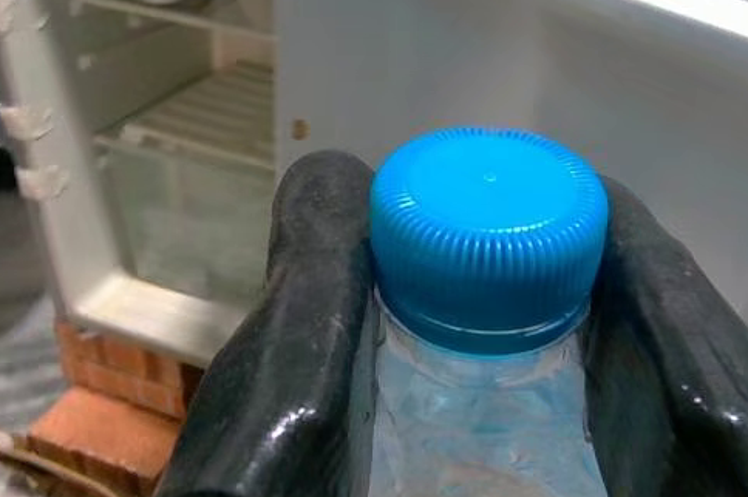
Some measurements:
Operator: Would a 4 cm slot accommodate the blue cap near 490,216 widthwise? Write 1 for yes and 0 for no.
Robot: 1
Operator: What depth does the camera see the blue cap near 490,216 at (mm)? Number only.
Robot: 69
